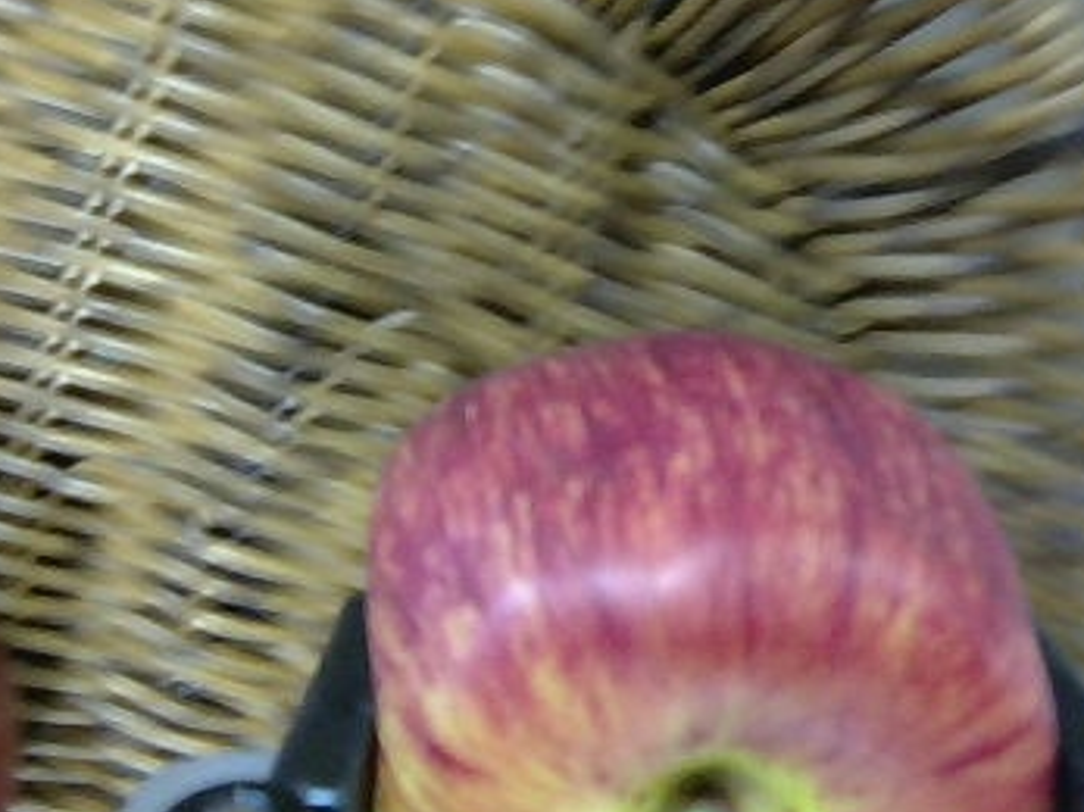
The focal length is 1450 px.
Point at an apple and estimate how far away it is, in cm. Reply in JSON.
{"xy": [713, 685], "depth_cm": 11.1}
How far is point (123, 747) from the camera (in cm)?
20.9
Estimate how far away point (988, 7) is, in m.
0.16
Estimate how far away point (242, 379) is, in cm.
20.1
